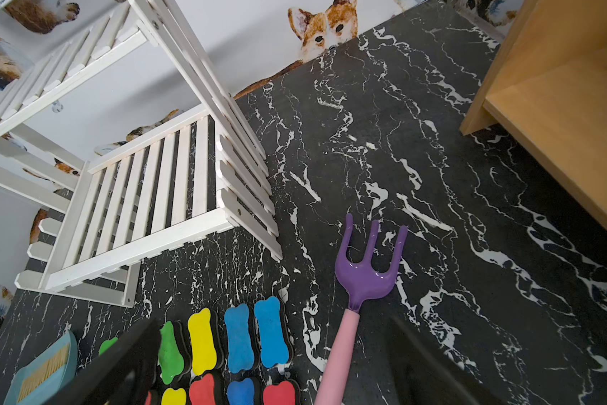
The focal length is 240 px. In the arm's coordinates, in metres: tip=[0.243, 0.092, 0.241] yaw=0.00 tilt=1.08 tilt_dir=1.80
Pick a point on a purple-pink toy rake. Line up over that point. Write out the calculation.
Purple-pink toy rake: pixel (365, 283)
Going straight down, the gripper lands at: (353, 348)
Gap right in the image ≈ 0.025 m
Gap up in the image ≈ 0.063 m
Image right, in the arm's axes = (cos(yaw), sin(yaw)) = (cos(0.00), sin(0.00)) = (1.000, 0.000)
Image up, in the arm's axes = (-sin(yaw), cos(yaw)) = (0.000, 1.000)
Move = gap right × image right + gap up × image up = 0.025 × (1.000, 0.000) + 0.063 × (0.000, 1.000) = (0.025, 0.063) m
New position = tip + move = (0.243, 0.092) + (0.025, 0.063) = (0.268, 0.155) m
Distance to move = √(0.025² + 0.063²) = 0.068 m
Lined up before moving (within 0.02 m)? 0.068 ≥ 0.02, so no
